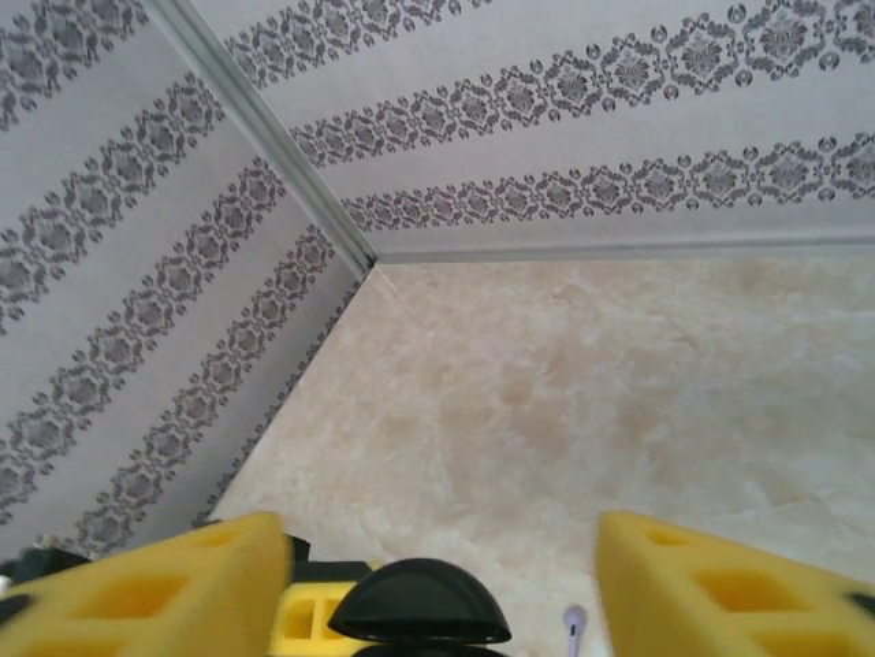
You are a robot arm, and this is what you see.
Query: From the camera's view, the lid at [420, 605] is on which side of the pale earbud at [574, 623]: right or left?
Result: Left.
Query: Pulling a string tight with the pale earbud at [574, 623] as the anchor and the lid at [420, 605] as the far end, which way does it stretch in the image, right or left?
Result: Left.
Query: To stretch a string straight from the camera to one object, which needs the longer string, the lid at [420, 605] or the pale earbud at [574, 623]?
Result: The pale earbud.
